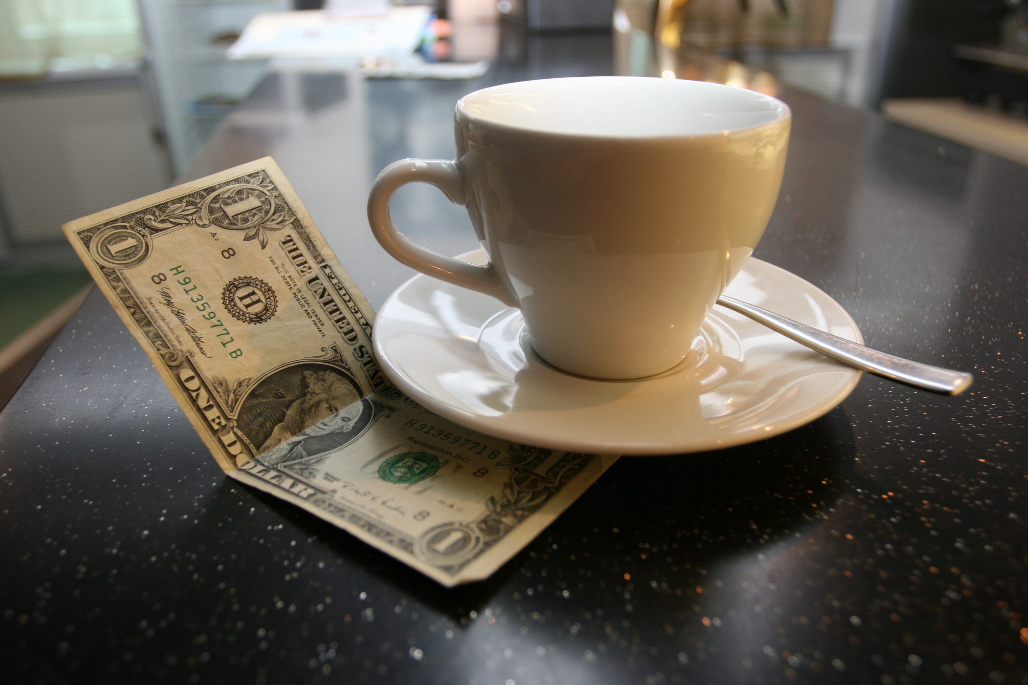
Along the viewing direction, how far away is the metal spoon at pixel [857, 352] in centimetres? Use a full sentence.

The camera's distance to the metal spoon at pixel [857, 352] comes out to 22.7 centimeters.

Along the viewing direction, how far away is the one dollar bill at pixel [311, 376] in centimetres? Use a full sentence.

The camera's distance to the one dollar bill at pixel [311, 376] comes out to 24.3 centimeters.

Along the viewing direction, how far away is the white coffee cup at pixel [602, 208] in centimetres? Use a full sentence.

The camera's distance to the white coffee cup at pixel [602, 208] comes out to 21.0 centimeters.

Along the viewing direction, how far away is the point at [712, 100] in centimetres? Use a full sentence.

The camera's distance to the point at [712, 100] comes out to 26.2 centimeters.

